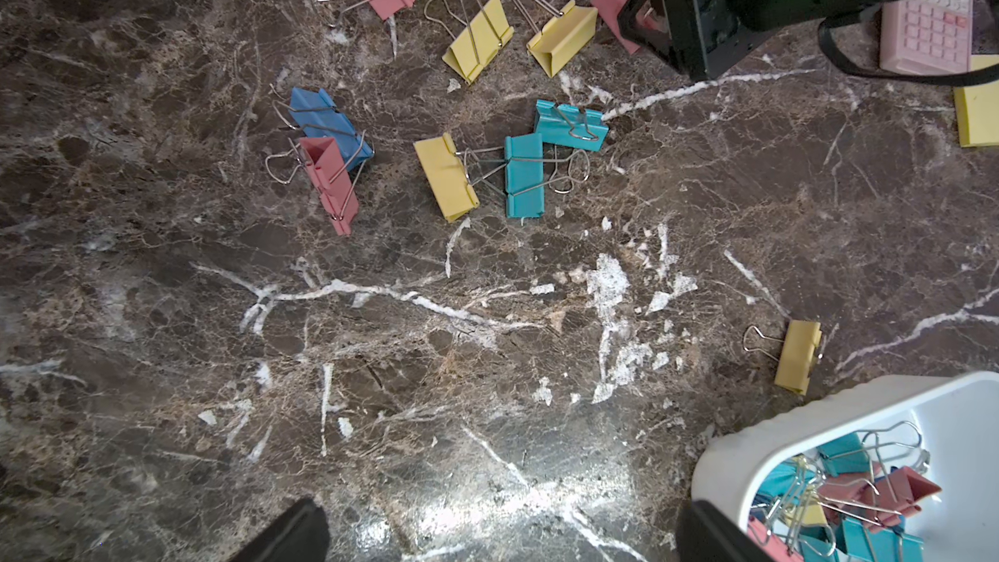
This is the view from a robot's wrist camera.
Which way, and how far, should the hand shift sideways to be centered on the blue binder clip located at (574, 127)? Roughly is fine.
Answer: 5 centimeters right
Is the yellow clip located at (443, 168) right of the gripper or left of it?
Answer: Left
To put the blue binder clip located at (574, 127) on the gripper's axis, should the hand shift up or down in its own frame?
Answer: Up
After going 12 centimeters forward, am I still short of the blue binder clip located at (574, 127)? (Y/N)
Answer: Y
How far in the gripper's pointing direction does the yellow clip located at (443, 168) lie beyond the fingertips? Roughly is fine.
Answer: About 20 centimeters
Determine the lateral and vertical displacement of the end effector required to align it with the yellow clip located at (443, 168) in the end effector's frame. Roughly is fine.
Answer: 4 centimeters left, 5 centimeters up
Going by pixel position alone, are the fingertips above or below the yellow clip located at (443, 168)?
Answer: Below
